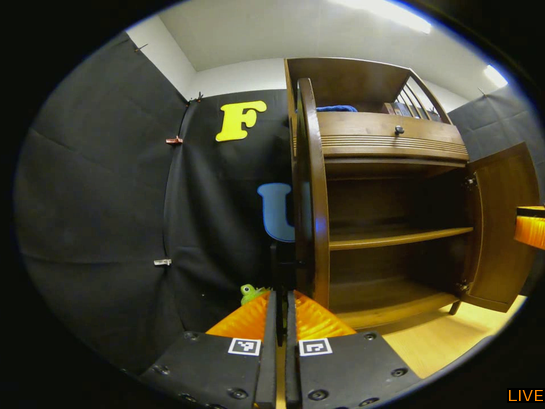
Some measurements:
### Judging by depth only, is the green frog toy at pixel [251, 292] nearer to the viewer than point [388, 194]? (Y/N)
Y.

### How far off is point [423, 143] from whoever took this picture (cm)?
34.6

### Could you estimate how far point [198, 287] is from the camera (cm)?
81.3

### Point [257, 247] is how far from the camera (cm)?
85.6

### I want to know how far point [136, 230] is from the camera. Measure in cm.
61.1

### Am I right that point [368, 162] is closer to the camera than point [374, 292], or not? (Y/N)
Y.

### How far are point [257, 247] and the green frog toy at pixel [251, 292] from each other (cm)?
36.5

